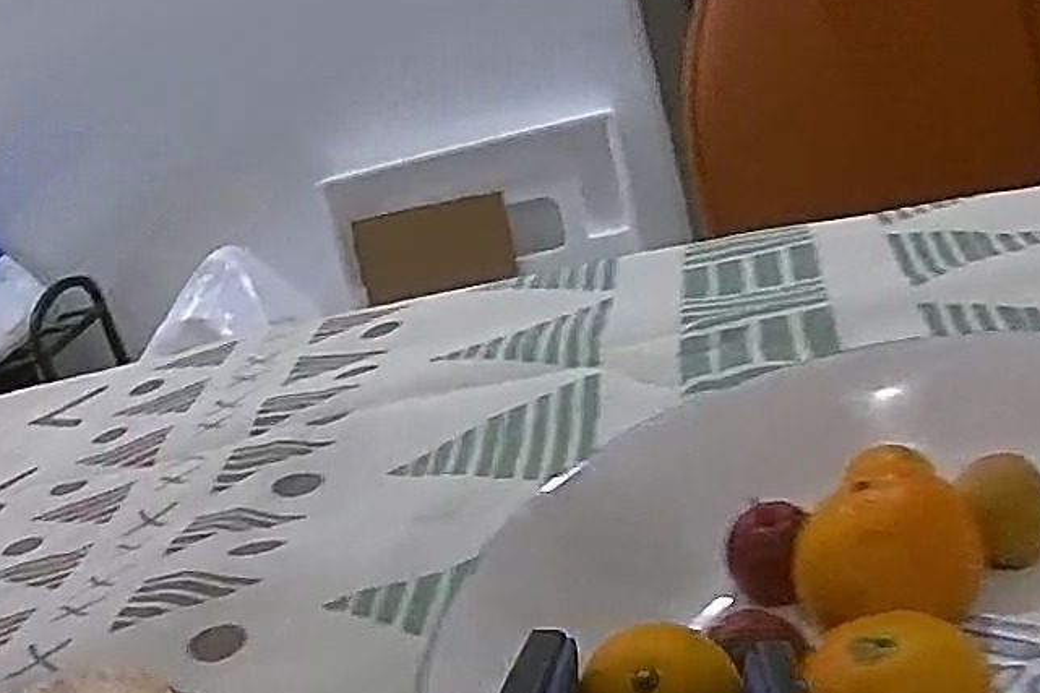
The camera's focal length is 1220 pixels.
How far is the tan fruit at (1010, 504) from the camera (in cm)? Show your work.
Real span: about 2.7 cm
Opposite edges: (990, 455), (1035, 563)
Span in the image = sqrt((1035 - 990)^2 + (563 - 455)^2) = 117 px
Distance = focal length * real span / span in the image = 1220 * 2.7 / 117 = 28.2 cm
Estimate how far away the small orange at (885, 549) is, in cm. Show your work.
Real span: about 4.1 cm
Opposite edges: (793, 553), (981, 546)
Span in the image = sqrt((981 - 793)^2 + (553 - 546)^2) = 188 px
Distance = focal length * real span / span in the image = 1220 * 4.1 / 188 = 26.6 cm
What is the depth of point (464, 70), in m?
1.715
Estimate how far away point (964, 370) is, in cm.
30.9
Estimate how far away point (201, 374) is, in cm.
54.8
